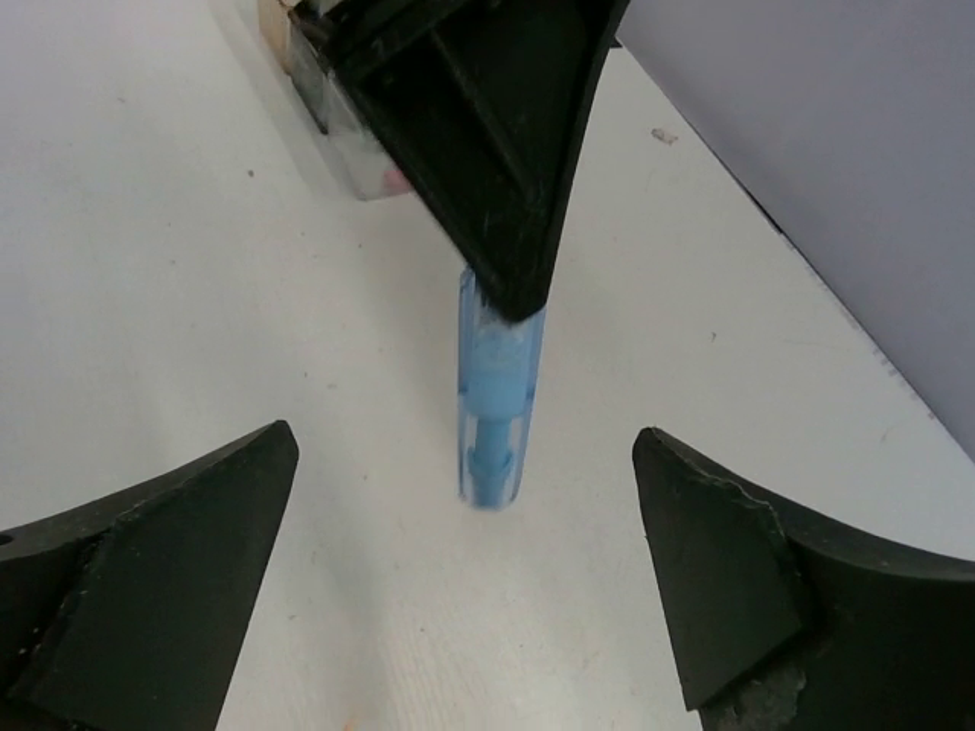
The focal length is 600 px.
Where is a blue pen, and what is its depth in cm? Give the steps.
Location: (498, 351)
Endpoints: (459, 389), (535, 391)
Apparent size = √((535 − 459)² + (391 − 389)²) = 76 px
True size ≈ 2.5 cm
Distance = focal length × true size / apparent size = 600 × 2.5 / 76 = 19.7 cm
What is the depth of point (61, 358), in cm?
35.6
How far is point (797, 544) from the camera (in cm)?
7.9
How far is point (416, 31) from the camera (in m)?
0.129
